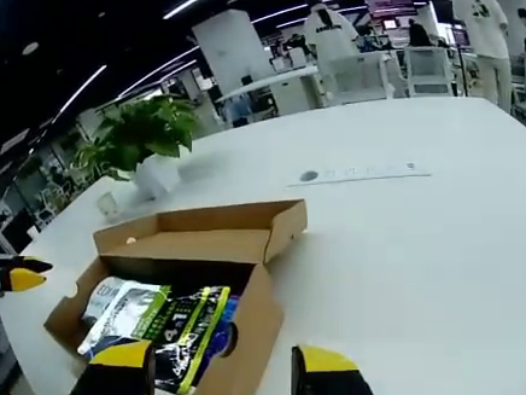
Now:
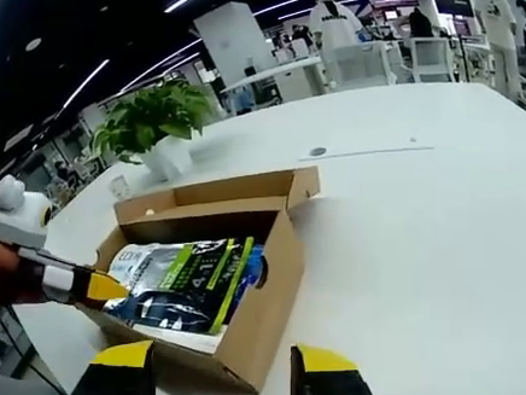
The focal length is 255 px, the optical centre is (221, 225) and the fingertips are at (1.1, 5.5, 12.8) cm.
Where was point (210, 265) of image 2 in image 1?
[183, 316]
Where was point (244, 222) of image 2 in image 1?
[220, 271]
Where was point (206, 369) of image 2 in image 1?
out of view
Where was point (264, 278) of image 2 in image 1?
[234, 344]
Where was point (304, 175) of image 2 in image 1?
[288, 215]
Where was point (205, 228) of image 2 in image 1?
[182, 271]
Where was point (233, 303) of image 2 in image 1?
[203, 363]
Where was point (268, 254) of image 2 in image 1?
[239, 318]
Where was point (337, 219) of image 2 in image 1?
[324, 256]
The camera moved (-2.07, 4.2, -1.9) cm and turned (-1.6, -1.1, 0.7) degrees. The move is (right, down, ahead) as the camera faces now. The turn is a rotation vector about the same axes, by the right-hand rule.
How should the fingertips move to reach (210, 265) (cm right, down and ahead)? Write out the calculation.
Match in image 1: (183, 316)
Lens distortion: too large to triangulate
Depth ~ 26.1 cm
Right of the camera = (x - centre x) * depth / focal length = (210 - 221) * 26.1 / 255 = -1.1 cm
Down from the camera = (y - centre y) * depth / focal length = (265 - 225) * 26.1 / 255 = 4.1 cm
From the fingertips = (right, down, depth) - fingertips = (-1.1, 4.1, 26.1) - (1.1, 5.5, 12.8) = (-2.2, -1.4, 13.3) cm
Between the fingers? no
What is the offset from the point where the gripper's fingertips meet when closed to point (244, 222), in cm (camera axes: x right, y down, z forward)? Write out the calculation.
Match in image 1: (220, 271)
Lens distortion: small
Corrected for the turn = (220, 271) rotated by (1.6, 1.1, -0.7) degrees = (225, 264)
Disparity in y = 264 - 222 = 42 px
Pixels from centre = 264 - 225 = 39 px
Depth = (focal length * move down - pixels from centre * move ahead) / disparity = (255 * 4.2 - 39 * (-1.9)) / 42 = (1071 - (-74.1)) / 42 = 1145.1 / 42 = 27.3 cm
Right of the camera = (x - centre x) * depth / focal length = (244 - 221) * 27.3 / 255 = 2.5 cm
Down from the camera = (y - centre y) * depth / focal length = (222 - 225) * 27.3 / 255 = -0.3 cm
From the fingertips = (right, down, depth) - fingertips = (2.5, -0.3, 27.3) - (1.1, 5.5, 12.8) = (1.4, -5.8, 14.5) cm
Between the fingers? no
